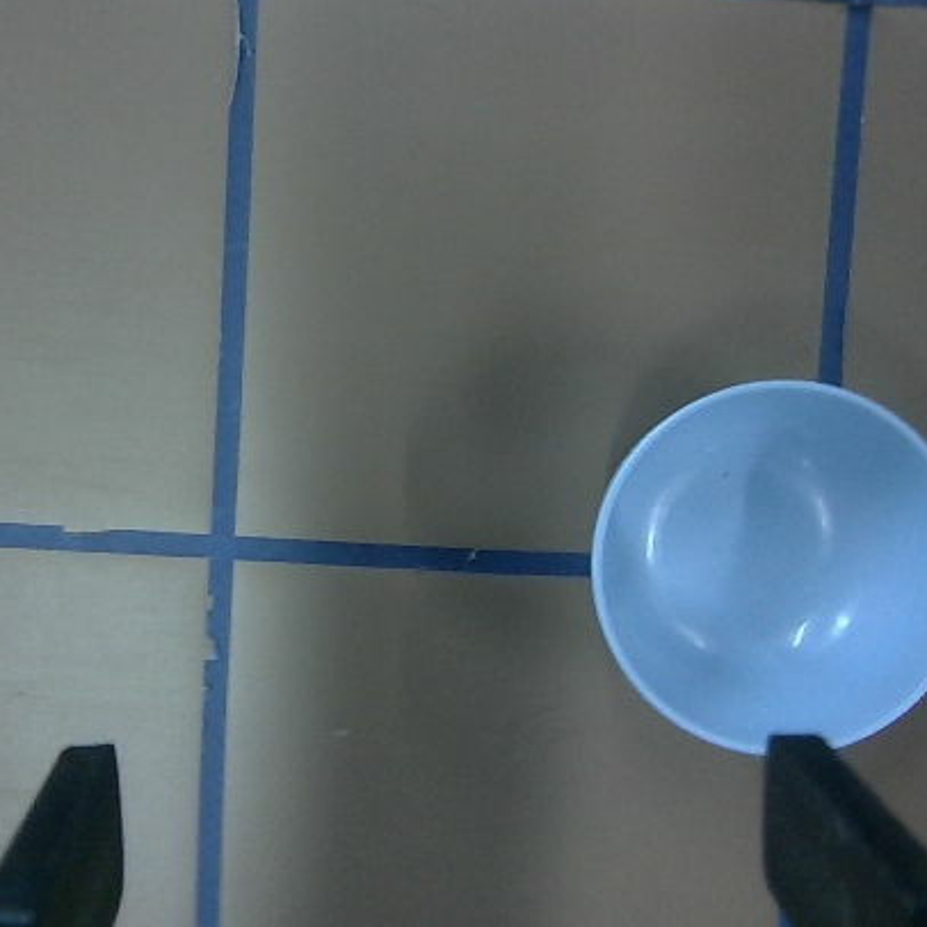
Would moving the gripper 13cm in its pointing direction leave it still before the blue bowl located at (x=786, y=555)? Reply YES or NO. YES
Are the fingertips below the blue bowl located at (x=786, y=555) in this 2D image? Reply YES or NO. YES
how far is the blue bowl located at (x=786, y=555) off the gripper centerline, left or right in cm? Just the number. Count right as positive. 16.0
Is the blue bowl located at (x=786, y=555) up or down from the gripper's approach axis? down
